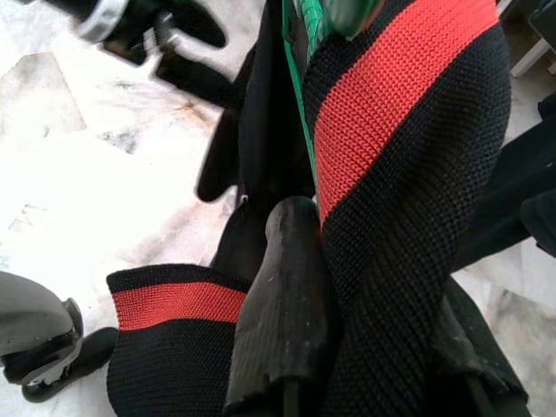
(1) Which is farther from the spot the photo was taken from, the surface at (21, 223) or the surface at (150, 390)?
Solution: surface at (21, 223)
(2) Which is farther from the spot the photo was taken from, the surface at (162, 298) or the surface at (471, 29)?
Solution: surface at (162, 298)
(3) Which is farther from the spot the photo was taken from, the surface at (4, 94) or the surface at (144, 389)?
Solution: surface at (4, 94)
